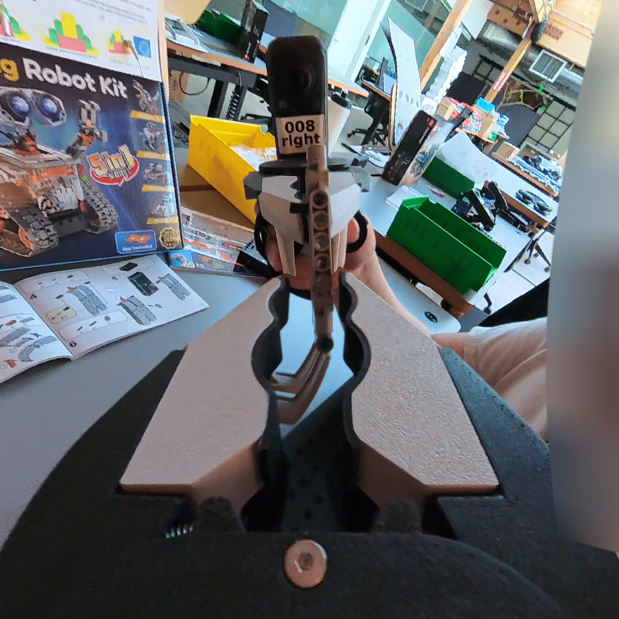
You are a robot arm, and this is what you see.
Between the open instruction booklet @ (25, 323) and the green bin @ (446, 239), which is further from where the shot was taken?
The green bin.
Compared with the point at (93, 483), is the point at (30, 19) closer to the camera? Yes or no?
No.
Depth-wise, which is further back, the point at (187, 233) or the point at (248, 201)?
The point at (248, 201).
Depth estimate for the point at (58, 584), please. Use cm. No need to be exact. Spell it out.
Five centimetres.
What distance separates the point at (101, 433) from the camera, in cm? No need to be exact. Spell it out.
Seven centimetres.
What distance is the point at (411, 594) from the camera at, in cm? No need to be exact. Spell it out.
Five centimetres.
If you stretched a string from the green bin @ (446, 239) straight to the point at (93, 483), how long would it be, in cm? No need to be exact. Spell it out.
Ninety-three centimetres.
